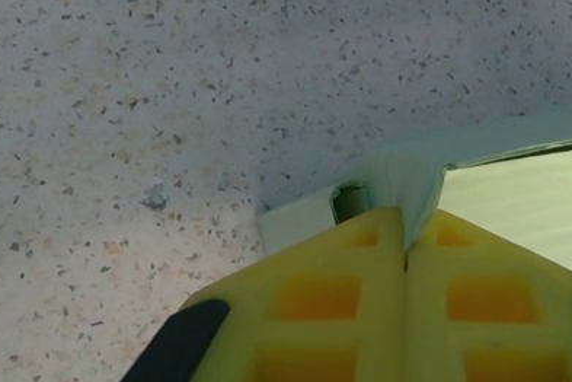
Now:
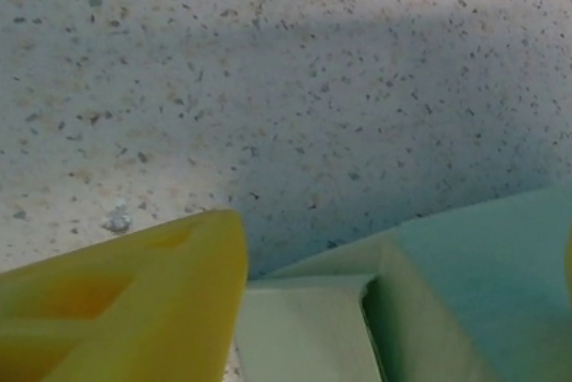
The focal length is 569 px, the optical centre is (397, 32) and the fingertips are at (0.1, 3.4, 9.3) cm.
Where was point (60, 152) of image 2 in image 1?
[103, 134]
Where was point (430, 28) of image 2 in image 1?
[465, 7]
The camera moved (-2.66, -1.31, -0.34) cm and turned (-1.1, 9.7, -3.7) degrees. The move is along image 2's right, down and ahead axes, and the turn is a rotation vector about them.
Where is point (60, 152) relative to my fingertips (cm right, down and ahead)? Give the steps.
In image 1: (103, 134)
Lens distortion: small
Corrected for the turn = (103, 134) rotated by (1.1, -9.7, 3.7) degrees = (-38, 109)
Disparity in x = -38 - 60 = -98 px
Pixels from centre = -38 - 397 = -435 px
Depth = (focal length * move right - pixels from centre * move ahead) / disparity = (569 * (-2.66) - (-435) * (-0.34)) / (-98) = (-1513.54 - 147.9) / (-98) = -1661.44 / (-98) = 17.0 cm
Right of the camera = (x - centre x) * depth / focal length = (60 - 397) * 17.0 / 569 = -10.1 cm
Down from the camera = (y - centre y) * depth / focal length = (152 - 32) * 17.0 / 569 = 3.6 cm
From the fingertips = (right, down, depth) - fingertips = (-10.1, 3.6, 17.0) - (0.1, 3.4, 9.3) = (-10.2, 0.2, 7.7) cm
Is that point where the fingertips would close? no
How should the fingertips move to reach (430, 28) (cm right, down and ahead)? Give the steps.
In image 1: (465, 7)
Lens distortion: small
Corrected for the turn = (465, 7) rotated by (1.1, -9.7, 3.7) degrees = (370, -2)
Disparity in x = 370 - 430 = -60 px
Pixels from centre = 370 - 397 = -27 px
Depth = (focal length * move right - pixels from centre * move ahead) / disparity = (569 * (-2.66) - (-27) * (-0.34)) / (-60) = (-1513.54 - 9.18) / (-60) = -1522.72 / (-60) = 25.4 cm
Right of the camera = (x - centre x) * depth / focal length = (430 - 397) * 25.4 / 569 = 1.5 cm
Down from the camera = (y - centre y) * depth / focal length = (28 - 32) * 25.4 / 569 = -0.2 cm
From the fingertips = (right, down, depth) - fingertips = (1.5, -0.2, 25.4) - (0.1, 3.4, 9.3) = (1.4, -3.6, 16.1) cm
Is that point where the fingertips would close? no
